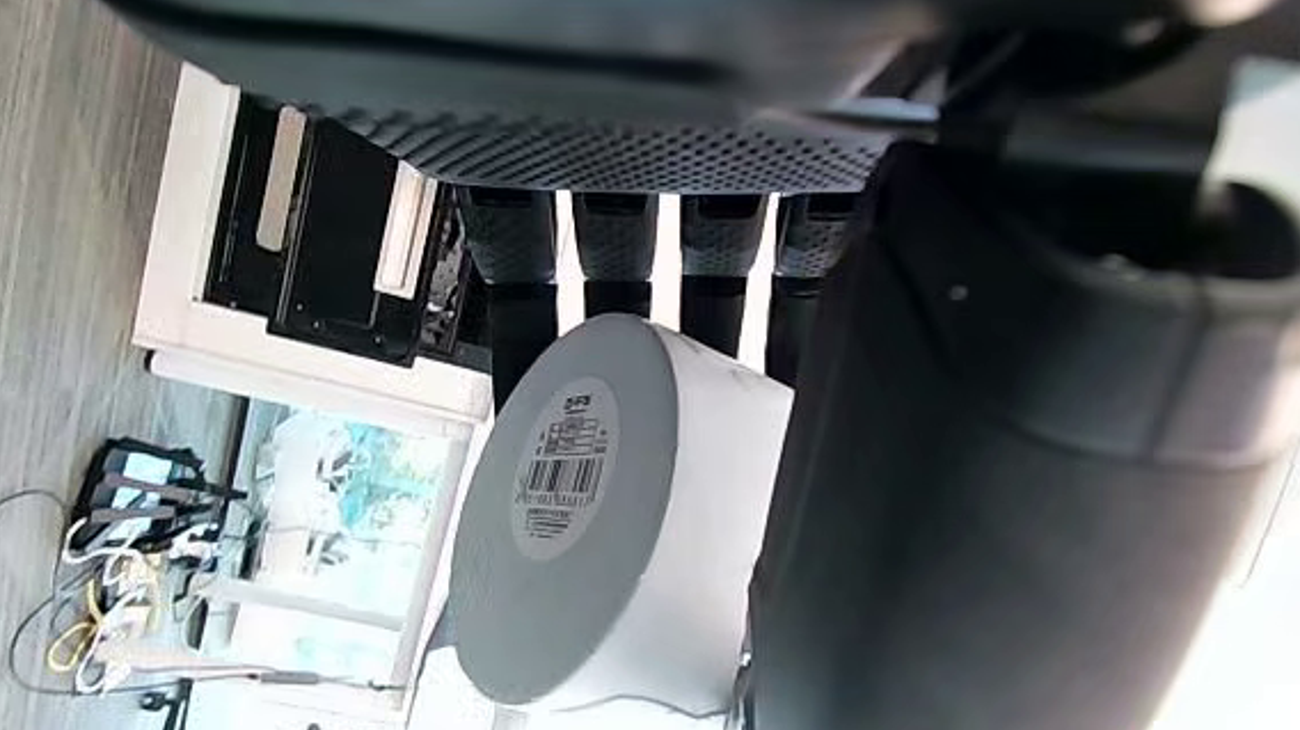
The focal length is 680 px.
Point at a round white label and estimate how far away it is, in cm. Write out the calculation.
Position in the image: (566, 463)
Opposite edges: (530, 558), (598, 380)
Apparent size = √((598 − 530)² + (558 − 380)²) = 191 px
Real size ≈ 3.1 cm
Depth = focal length × real size / apparent size = 680 × 3.1 / 191 = 11.0 cm
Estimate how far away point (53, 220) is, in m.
1.075
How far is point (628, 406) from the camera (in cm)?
10.9
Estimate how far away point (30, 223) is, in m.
1.030
